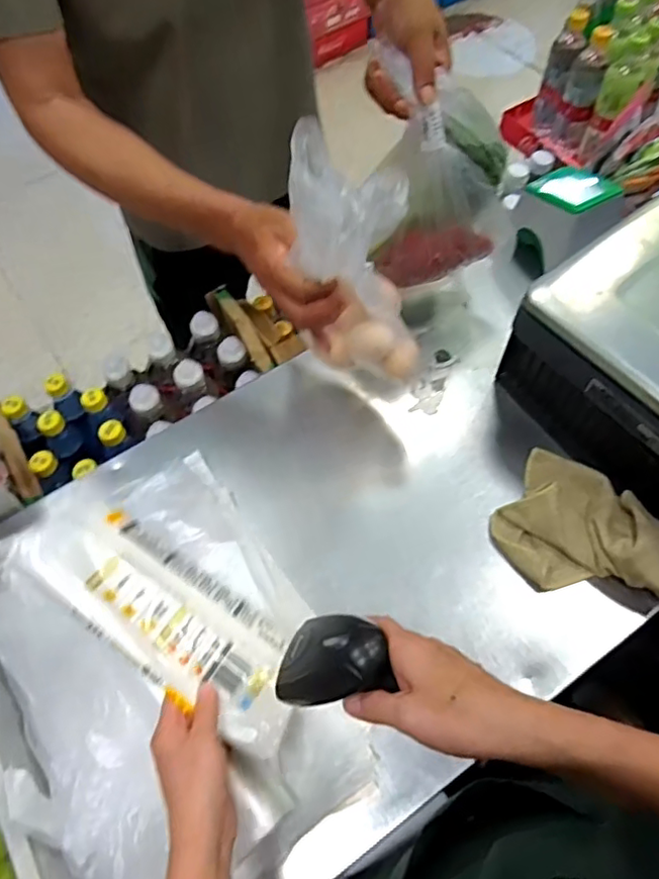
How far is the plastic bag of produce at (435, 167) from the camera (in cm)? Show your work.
Edges: (404, 55), (404, 291)
Physical size ≈ 26.7 cm
Size in the image = 291 - 55 = 236 px
Focal length ≈ 600 px
Depth = focal length · physical size / size in the image = 600 · 26.7 / 236 = 67.9 cm
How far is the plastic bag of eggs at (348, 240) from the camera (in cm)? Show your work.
Edges: (315, 117), (330, 361)
Physical size ≈ 23.0 cm
Size in the image = √((330 - 315)² + (361 - 117)²) = 244 px
Depth = focal length · physical size / size in the image = 600 · 23.0 / 244 = 56.6 cm
